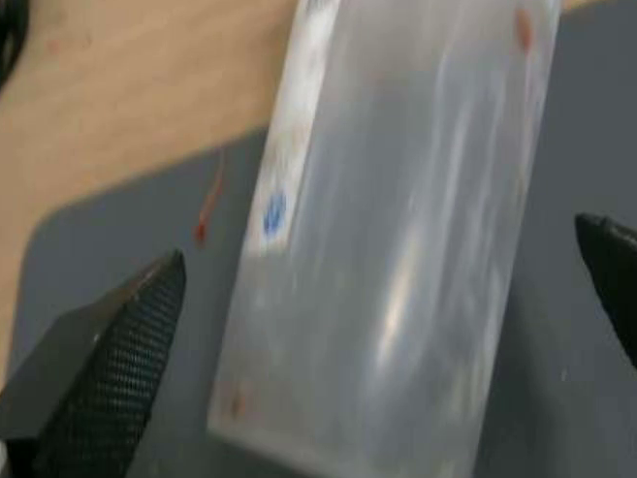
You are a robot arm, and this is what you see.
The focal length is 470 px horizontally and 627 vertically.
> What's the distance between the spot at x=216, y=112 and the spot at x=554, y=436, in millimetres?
~169 mm
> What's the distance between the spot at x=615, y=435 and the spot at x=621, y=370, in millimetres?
~15 mm
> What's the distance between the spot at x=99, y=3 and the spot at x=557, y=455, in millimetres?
~288 mm
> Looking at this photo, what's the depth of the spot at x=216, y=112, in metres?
Maybe 0.221 m.
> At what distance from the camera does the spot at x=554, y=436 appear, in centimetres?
Approximately 13.5 cm.
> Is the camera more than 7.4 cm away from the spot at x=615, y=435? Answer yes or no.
yes
